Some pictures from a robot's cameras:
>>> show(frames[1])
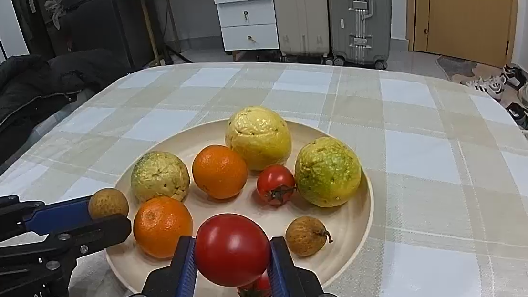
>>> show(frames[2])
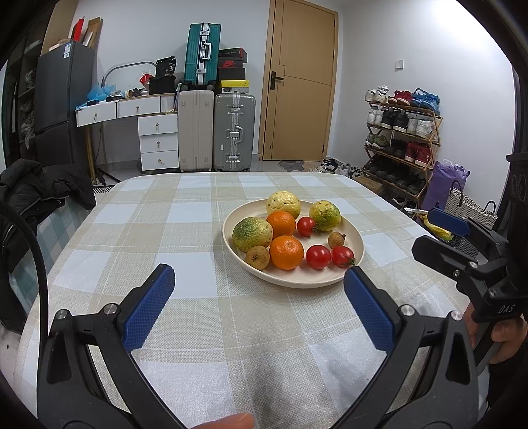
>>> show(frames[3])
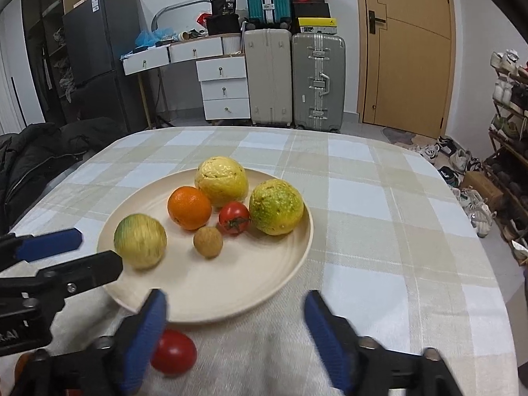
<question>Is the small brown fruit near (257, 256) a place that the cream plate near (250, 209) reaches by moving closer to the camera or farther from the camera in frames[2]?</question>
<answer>closer</answer>
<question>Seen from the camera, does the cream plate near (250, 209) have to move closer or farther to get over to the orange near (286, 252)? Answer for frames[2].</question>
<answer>closer</answer>
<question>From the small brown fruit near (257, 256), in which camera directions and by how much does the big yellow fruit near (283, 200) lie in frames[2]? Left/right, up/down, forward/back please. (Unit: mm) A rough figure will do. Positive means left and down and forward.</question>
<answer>[-37, -64, 79]</answer>
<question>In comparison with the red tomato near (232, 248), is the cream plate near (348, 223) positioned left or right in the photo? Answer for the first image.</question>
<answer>right</answer>
